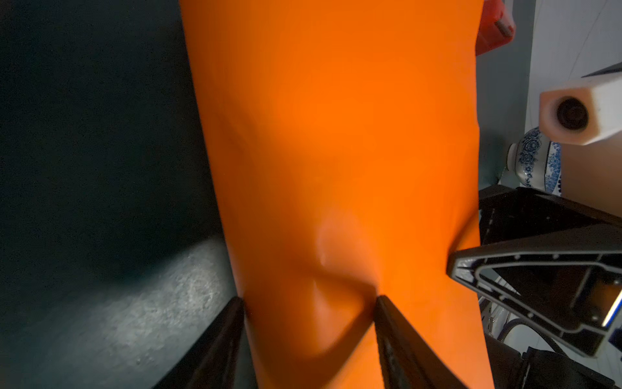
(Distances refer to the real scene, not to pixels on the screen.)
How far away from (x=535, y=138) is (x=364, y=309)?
1.491 feet

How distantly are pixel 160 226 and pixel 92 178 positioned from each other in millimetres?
33

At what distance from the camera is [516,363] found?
0.303 m

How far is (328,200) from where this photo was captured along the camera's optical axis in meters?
0.069

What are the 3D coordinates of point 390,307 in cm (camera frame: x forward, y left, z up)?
(8.2, -3.2, -4.3)

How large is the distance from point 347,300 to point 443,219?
2.86 inches

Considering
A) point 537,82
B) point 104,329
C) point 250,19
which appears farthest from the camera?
point 537,82

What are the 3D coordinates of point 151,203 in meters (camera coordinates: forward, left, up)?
(0.107, 0.077, -0.008)

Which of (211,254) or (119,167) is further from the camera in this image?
(211,254)

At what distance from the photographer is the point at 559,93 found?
12.1 cm

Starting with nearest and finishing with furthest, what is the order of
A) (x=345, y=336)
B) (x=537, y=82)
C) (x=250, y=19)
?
(x=250, y=19)
(x=345, y=336)
(x=537, y=82)

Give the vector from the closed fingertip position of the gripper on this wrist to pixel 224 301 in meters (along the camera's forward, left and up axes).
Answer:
(0.039, 0.050, -0.014)

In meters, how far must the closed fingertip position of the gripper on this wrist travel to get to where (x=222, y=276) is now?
0.062

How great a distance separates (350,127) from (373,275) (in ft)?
0.175

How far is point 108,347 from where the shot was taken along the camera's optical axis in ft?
0.340

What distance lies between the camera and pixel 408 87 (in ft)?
0.269

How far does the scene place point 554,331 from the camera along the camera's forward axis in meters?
0.119

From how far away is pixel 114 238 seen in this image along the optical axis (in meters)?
0.101

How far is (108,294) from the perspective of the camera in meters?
0.101

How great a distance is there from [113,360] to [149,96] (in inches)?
4.73

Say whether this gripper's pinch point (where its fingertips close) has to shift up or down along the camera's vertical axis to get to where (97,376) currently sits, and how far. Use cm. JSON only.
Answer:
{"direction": "down", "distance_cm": 3.3}

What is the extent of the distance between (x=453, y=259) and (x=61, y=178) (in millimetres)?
194

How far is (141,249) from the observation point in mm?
107

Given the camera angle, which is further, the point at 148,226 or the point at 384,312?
the point at 148,226

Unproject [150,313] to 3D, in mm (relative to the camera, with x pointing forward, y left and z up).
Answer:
(112, 80, -61)

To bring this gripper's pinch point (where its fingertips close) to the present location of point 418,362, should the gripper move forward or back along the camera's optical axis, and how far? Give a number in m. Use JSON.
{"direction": "back", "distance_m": 0.034}

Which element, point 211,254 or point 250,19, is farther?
point 211,254
